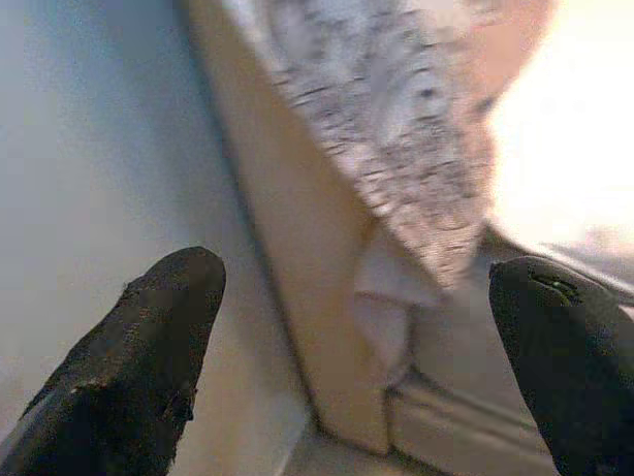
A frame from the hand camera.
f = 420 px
is point column 481, row 437 nearer to camera compared to point column 399, row 33
Options: Yes | No
No
How far into the scene is point column 212, row 177, counting from the camera?
Options: 156 mm | 396 mm | 249 mm
396 mm
Depth comparison between point column 602, row 160 and point column 532, row 99: which is farther?
Options: point column 602, row 160 | point column 532, row 99
point column 532, row 99
What's the z-distance of point column 82, row 187 from the camera?
Options: 34 mm | 291 mm | 142 mm | 69 mm
291 mm
distance camera point column 503, row 115
Options: 426 mm | 800 mm | 1502 mm
426 mm
Between point column 532, row 99 and point column 602, row 160, what's the distance?
Options: 246 mm | 115 mm | 523 mm
115 mm
how far between point column 399, row 33 and point column 82, row 187
Options: 230 mm | 139 mm
230 mm
